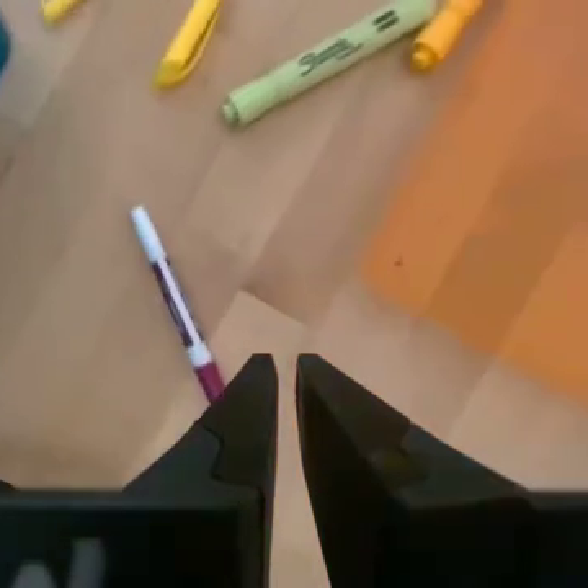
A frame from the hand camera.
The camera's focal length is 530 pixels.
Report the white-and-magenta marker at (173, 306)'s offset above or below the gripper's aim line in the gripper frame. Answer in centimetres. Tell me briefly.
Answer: Shift 5.0 centimeters down.
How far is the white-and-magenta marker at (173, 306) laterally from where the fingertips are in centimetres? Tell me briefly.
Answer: About 4.0 centimeters left, I think.
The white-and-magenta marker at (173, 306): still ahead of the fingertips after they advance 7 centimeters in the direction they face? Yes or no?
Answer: Yes.
